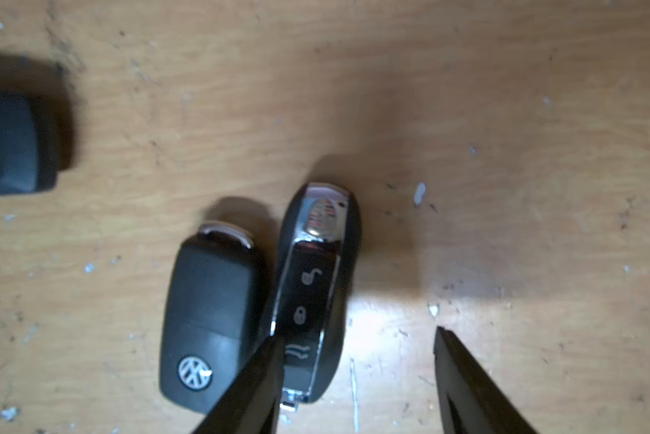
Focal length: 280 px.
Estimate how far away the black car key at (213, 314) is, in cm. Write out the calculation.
Physical size ~ 6.6 cm
Endpoints: (195, 410), (231, 224)
Size in the image = sqrt((231 - 195)**2 + (410 - 224)**2) = 189 px
Depth = focal length * physical size / size in the image = 280 * 6.6 / 189 = 9.8 cm
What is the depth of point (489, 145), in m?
0.102
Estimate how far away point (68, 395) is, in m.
0.126
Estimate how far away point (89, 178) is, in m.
0.110
